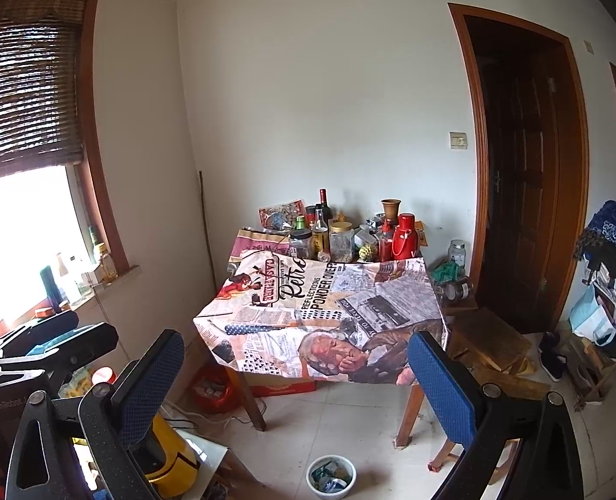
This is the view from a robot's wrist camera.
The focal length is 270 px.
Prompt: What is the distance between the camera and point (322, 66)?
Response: Looks like 1.11 m.

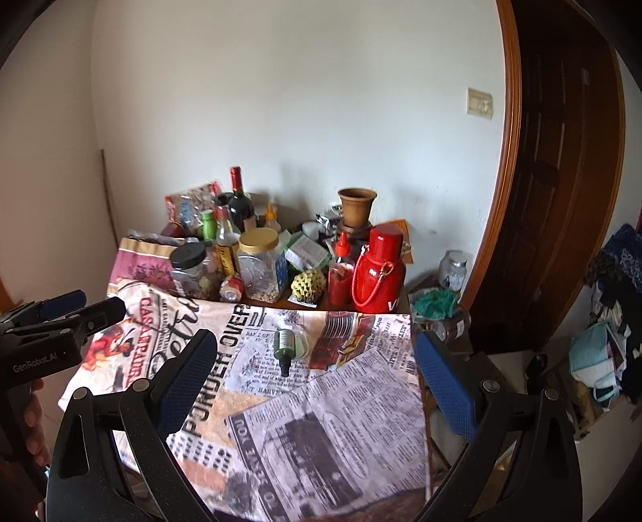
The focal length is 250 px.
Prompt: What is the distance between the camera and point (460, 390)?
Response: Looks like 0.07 m.

